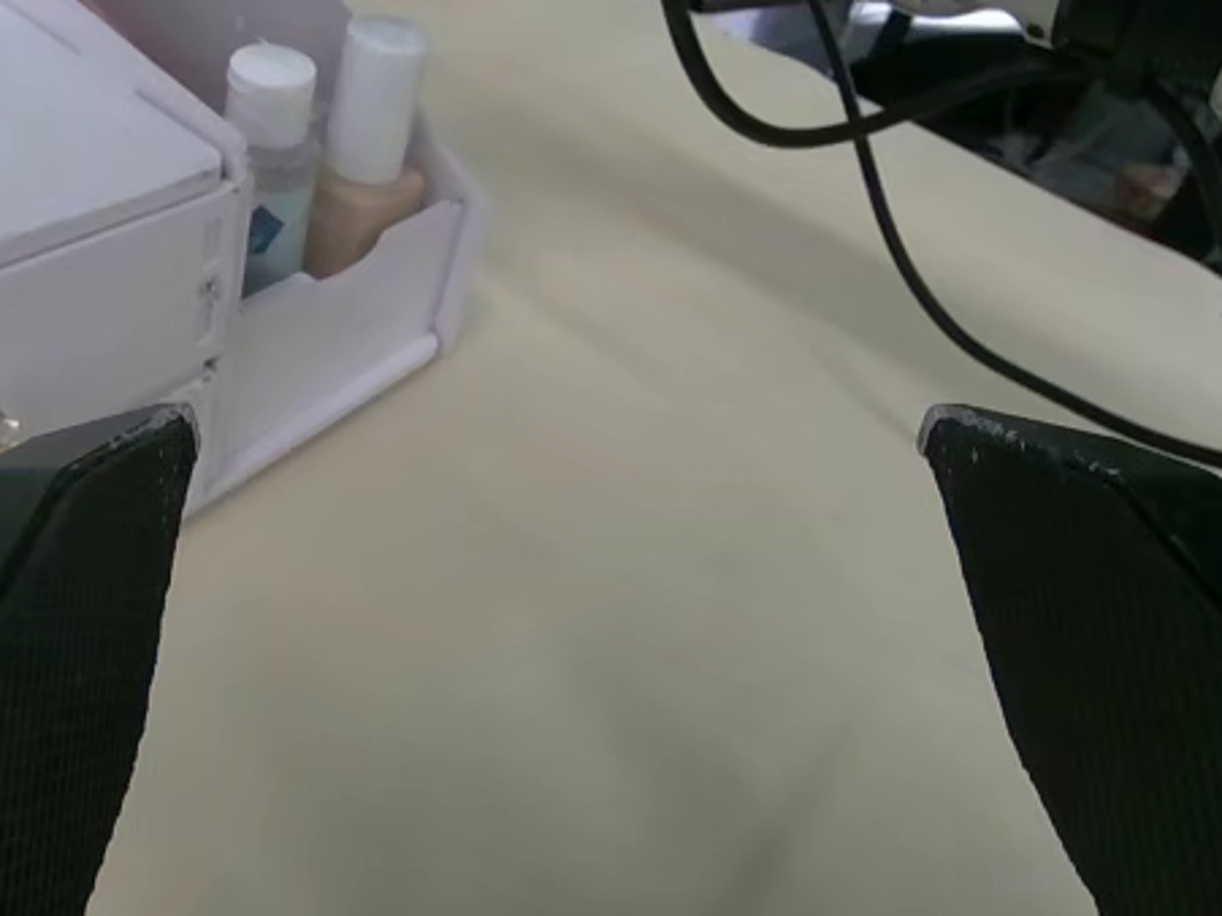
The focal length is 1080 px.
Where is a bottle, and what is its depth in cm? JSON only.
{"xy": [369, 191], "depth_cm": 32.3}
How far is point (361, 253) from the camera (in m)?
0.329
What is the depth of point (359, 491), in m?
0.330
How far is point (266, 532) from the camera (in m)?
0.309
